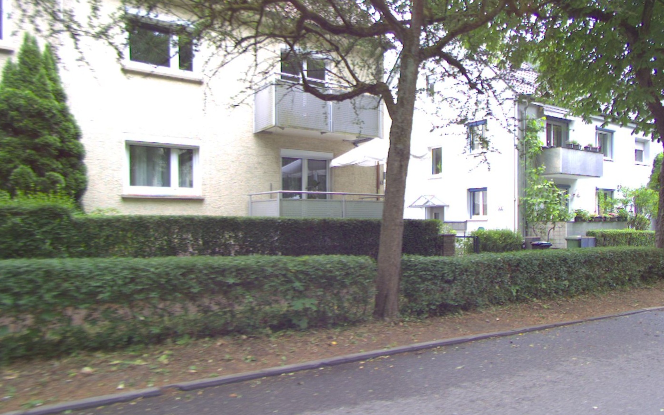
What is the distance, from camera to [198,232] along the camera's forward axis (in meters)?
9.06

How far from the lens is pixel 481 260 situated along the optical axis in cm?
796

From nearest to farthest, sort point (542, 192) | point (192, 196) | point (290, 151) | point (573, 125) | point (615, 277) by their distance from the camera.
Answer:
point (615, 277) → point (192, 196) → point (290, 151) → point (542, 192) → point (573, 125)

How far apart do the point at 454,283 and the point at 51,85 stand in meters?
8.69

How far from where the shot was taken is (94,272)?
468 centimetres

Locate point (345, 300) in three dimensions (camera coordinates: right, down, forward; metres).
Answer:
(0.22, 1.44, 7.48)

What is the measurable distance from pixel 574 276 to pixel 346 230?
4954mm

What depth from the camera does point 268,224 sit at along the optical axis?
9.88 meters

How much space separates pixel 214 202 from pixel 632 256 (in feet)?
33.9

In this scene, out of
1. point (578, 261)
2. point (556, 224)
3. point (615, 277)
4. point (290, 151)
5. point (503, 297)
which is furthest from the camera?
point (556, 224)

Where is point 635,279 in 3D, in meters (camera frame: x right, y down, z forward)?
(7.07, 1.61, 10.70)

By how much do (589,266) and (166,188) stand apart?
1012cm

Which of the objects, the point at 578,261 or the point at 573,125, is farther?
the point at 573,125

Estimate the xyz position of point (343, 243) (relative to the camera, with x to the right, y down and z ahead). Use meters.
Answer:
(0.28, 0.83, 11.03)

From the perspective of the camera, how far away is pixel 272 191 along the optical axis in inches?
524

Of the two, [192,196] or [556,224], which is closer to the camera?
[192,196]

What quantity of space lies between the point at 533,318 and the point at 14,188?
869 centimetres

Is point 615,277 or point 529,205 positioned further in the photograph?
point 529,205

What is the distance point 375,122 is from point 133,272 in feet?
32.5

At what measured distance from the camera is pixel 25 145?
922 centimetres

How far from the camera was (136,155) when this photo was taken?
11800 mm

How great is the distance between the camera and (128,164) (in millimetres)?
11687

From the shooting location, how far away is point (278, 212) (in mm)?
10064
